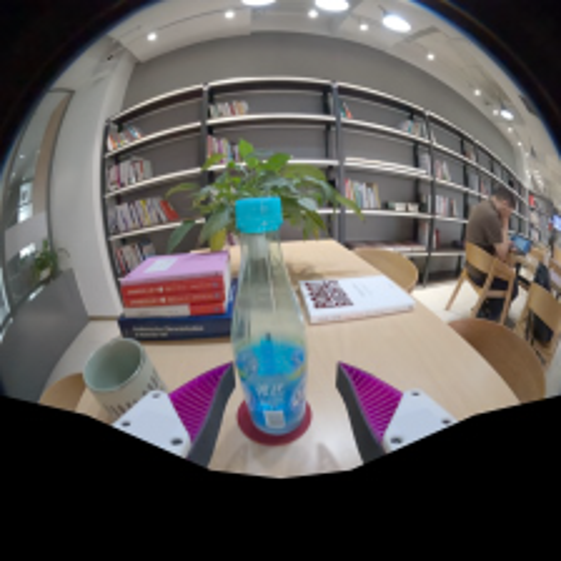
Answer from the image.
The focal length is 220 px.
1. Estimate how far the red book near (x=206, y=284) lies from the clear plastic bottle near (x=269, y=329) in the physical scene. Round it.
23 cm
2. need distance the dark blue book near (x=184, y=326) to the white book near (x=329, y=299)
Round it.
29 cm
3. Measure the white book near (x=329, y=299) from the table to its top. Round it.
2 cm
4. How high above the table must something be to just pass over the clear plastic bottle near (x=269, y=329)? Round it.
23 cm
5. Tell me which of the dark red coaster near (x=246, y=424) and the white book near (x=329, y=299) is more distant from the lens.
the white book
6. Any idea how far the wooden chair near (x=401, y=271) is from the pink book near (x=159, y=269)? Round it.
83 cm
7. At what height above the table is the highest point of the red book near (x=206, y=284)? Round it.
10 cm
